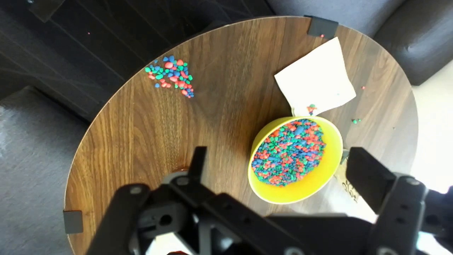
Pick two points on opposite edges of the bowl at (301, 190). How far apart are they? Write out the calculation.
Physical size ≈ 16.6 cm
Edges: (249, 161), (341, 158)
Size in the image = √((341 - 249)² + (161 - 158)²) = 92 px
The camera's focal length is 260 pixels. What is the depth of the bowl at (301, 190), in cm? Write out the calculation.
Depth = focal length · physical size / size in the image = 260 · 16.6 / 92 = 46.9 cm
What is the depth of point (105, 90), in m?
1.408
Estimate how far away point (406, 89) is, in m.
0.529
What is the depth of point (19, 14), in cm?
115.5
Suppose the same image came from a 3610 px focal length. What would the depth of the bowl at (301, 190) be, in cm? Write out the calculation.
Depth = focal length · physical size / size in the image = 3610 · 16.6 / 92 = 651.4 cm
